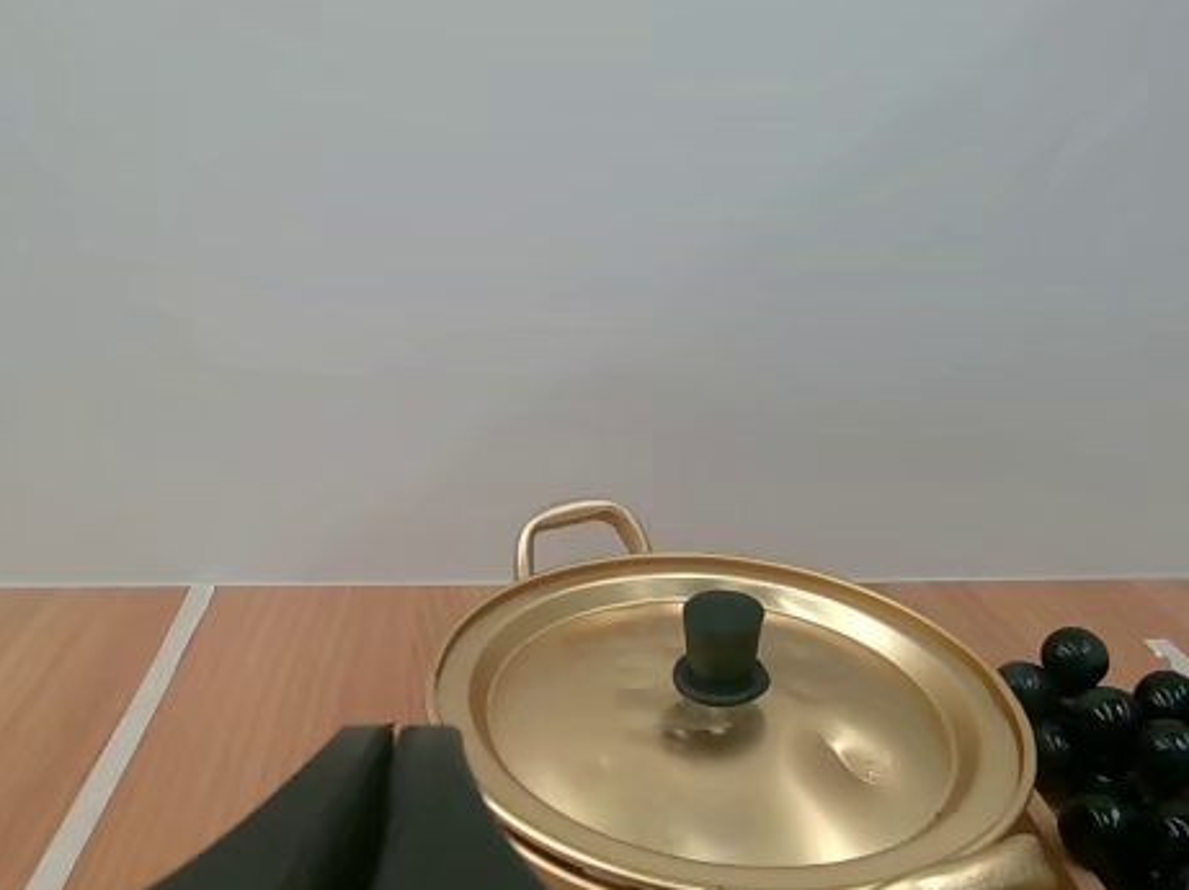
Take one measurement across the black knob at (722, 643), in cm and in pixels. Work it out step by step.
True size ~ 3.2 cm
Edges: (722, 592), (722, 705)
Size in the image = 705 - 592 = 113 px
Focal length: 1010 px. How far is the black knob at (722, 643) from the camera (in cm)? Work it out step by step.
Distance = focal length * true size / size in the image = 1010 * 3.2 / 113 = 28.6 cm
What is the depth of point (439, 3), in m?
0.391
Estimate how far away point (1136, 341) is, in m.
0.452
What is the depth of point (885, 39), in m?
0.397
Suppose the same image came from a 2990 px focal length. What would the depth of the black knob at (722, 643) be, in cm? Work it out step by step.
Distance = focal length * true size / size in the image = 2990 * 3.2 / 113 = 84.7 cm
